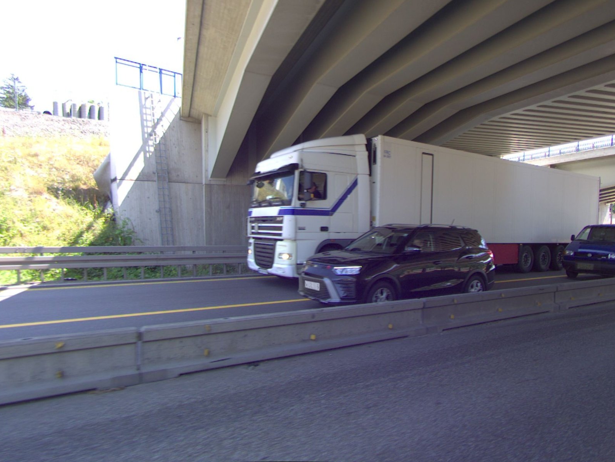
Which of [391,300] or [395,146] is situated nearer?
[391,300]

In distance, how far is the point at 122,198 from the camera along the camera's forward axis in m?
15.3

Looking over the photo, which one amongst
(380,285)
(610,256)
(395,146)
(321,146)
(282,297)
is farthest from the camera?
(610,256)

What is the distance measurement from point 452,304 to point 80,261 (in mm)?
9007

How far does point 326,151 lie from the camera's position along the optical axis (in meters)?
10.1

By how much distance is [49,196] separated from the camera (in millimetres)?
14503

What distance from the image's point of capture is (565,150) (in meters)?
33.1

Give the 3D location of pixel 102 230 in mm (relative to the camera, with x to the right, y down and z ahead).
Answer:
(-7630, -4, 13768)

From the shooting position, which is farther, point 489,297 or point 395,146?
point 395,146

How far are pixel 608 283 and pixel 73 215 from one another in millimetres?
17091

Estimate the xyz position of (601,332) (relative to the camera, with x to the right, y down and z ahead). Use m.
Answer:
(4.52, 1.51, 6.05)

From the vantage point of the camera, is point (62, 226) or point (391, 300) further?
point (62, 226)

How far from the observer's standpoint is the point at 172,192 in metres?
16.7

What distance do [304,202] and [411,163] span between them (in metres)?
3.80

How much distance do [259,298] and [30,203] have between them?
10.5 m

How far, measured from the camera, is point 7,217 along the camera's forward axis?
12.4 meters

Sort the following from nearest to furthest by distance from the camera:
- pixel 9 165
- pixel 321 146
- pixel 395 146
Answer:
pixel 321 146, pixel 395 146, pixel 9 165

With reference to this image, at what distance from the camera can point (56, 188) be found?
1489 cm

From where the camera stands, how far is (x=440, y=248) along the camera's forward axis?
305 inches

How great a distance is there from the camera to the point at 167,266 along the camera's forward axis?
43.6 ft

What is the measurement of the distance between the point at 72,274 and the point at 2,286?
255cm

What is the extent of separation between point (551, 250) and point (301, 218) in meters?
12.5

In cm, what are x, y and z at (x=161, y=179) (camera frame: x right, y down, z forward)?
(-641, -219, 1637)
